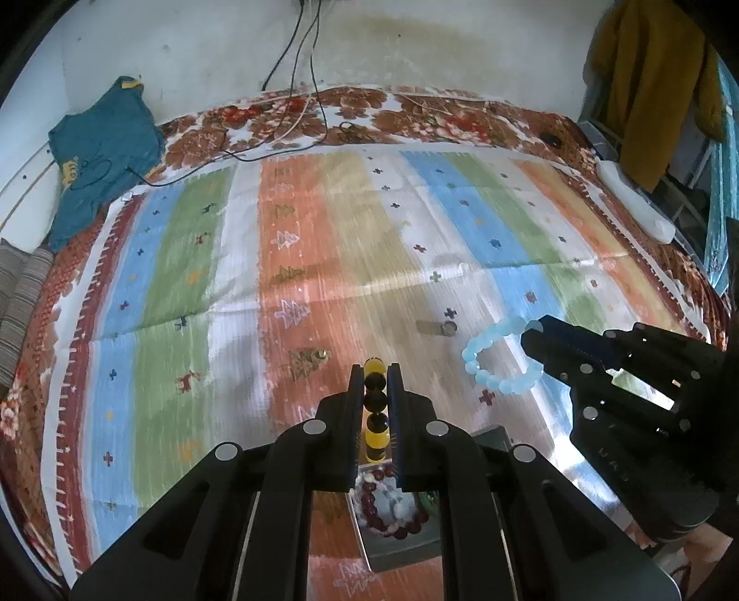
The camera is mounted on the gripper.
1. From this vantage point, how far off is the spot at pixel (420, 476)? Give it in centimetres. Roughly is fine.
The depth is 6 centimetres.
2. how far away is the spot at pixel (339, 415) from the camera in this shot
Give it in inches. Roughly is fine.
3 inches.
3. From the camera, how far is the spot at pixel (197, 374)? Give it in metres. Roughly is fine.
0.27 metres or so.
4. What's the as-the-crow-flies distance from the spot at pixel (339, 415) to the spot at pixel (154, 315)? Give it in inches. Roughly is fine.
Just about 14 inches.
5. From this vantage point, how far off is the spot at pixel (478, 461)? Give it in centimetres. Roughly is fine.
About 6 centimetres.
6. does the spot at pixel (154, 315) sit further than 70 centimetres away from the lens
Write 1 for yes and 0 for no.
0
